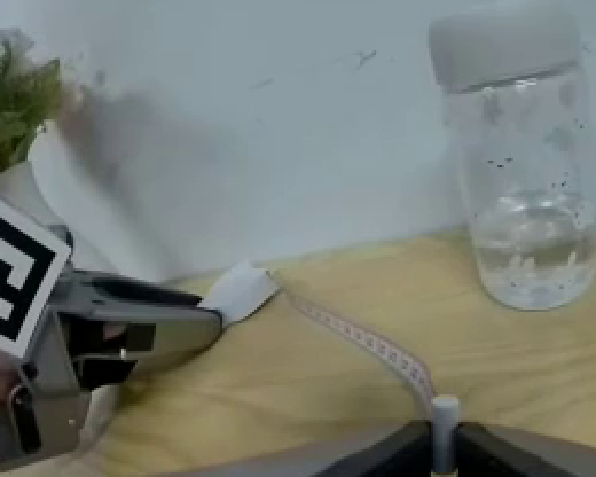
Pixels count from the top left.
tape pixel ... (363,340)
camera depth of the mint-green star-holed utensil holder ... mint-green star-holed utensil holder not found
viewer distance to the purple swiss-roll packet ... not in the image
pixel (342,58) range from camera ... 10 in
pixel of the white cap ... (505,44)
